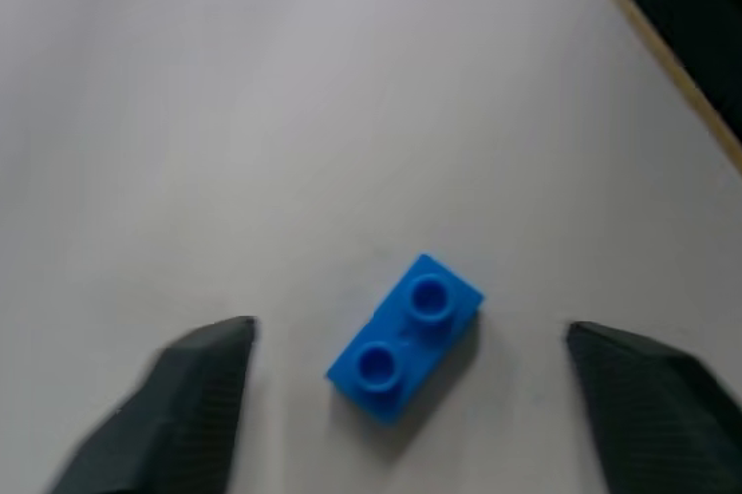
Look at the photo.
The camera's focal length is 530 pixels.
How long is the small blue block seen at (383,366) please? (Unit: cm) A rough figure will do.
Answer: 3 cm.
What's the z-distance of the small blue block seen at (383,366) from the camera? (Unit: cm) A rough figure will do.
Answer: 10 cm.
